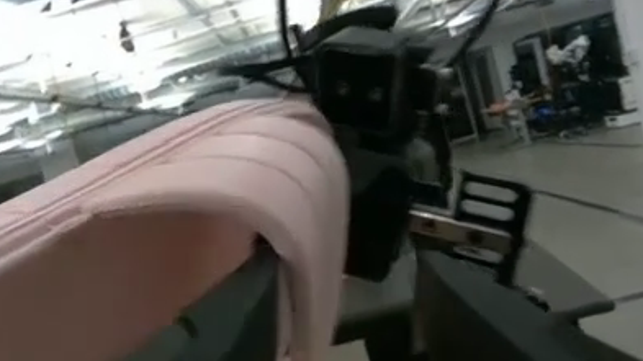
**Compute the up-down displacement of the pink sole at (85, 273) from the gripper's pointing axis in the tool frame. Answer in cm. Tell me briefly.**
1.5 cm down relative to the gripper axis.

